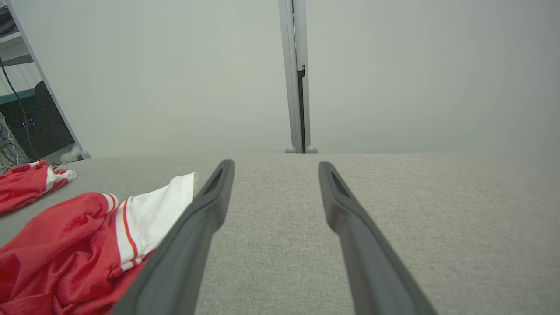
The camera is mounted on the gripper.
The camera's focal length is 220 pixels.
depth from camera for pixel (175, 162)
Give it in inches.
18.0 inches.

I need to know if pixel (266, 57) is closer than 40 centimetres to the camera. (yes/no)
No.

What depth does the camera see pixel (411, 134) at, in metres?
0.627 metres.

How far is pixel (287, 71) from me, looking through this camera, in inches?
24.5 inches.

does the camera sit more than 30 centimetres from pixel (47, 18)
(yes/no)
Yes.

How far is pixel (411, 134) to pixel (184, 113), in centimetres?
73.8 centimetres.

